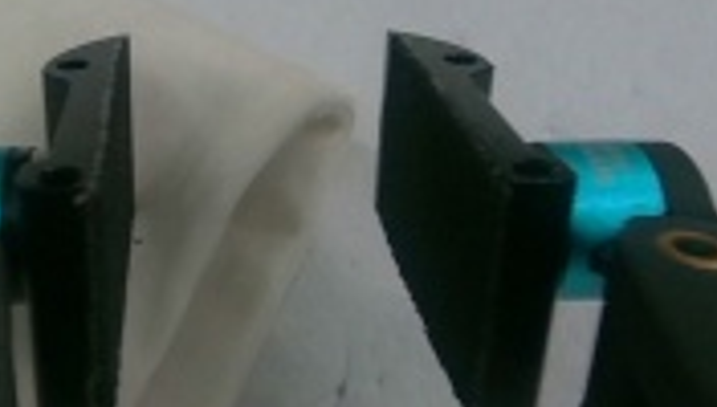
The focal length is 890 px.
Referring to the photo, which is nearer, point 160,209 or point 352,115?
point 160,209

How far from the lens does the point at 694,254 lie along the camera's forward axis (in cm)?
7.9

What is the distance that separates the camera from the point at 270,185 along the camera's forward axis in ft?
0.400

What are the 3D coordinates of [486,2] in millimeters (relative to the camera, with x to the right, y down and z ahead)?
(22, -35, 159)

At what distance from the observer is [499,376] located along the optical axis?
85 millimetres

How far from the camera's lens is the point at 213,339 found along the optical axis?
12.4 centimetres

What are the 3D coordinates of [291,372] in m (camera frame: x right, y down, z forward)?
(-0.010, 0.023, 0.124)

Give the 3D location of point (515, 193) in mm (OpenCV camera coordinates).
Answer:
(12, -1, 78)

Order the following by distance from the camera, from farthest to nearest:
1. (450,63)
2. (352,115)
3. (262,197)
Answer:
(352,115)
(262,197)
(450,63)

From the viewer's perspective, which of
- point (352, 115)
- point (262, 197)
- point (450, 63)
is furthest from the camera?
point (352, 115)

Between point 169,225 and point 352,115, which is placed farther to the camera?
point 352,115

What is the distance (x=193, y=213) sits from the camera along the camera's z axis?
0.364 ft

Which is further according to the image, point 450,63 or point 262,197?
point 262,197

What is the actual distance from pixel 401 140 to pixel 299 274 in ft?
0.115

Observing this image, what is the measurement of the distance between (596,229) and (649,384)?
0.68 inches

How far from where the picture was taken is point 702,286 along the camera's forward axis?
7.3 cm

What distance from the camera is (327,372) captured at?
0.125 meters

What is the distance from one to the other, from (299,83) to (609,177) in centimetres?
5.0

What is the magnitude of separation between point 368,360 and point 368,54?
0.051 meters

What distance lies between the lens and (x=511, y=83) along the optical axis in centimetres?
15.1

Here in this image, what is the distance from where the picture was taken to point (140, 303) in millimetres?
110

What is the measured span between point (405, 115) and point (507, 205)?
2.6cm

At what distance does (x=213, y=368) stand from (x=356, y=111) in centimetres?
4.7
